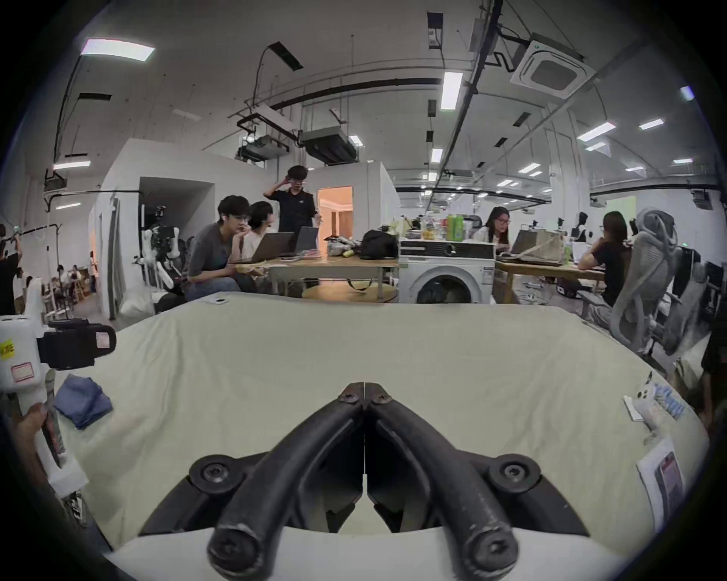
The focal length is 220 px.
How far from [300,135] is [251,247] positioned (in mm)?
4472

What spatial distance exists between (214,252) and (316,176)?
5599 millimetres

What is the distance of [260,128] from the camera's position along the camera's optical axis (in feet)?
13.192

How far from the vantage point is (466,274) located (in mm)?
1168

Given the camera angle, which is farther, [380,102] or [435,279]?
[380,102]

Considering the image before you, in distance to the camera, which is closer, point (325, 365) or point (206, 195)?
point (325, 365)

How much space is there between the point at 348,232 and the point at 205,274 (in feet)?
18.187

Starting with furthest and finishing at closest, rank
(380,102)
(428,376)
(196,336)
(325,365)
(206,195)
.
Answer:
(380,102), (206,195), (196,336), (325,365), (428,376)

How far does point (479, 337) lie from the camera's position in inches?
23.21

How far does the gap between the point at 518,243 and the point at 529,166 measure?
6764mm

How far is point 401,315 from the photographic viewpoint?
815 mm

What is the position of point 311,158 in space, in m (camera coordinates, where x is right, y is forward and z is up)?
(-1.651, 5.842, 4.182)

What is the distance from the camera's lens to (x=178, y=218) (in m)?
3.996

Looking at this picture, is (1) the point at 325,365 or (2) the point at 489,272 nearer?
(1) the point at 325,365

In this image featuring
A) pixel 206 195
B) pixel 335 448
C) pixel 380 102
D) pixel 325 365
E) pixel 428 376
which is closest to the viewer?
pixel 335 448

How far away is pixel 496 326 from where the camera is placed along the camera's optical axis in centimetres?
66.1

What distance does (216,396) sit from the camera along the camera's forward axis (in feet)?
1.104

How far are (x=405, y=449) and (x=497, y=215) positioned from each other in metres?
2.114

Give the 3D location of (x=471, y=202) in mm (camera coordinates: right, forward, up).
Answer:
(4025, 6945, 3289)

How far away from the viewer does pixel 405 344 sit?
0.583 meters

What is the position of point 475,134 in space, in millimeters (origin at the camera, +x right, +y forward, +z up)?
(4098, 5808, 5744)

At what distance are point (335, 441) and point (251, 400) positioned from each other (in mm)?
388

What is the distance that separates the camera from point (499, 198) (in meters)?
6.689
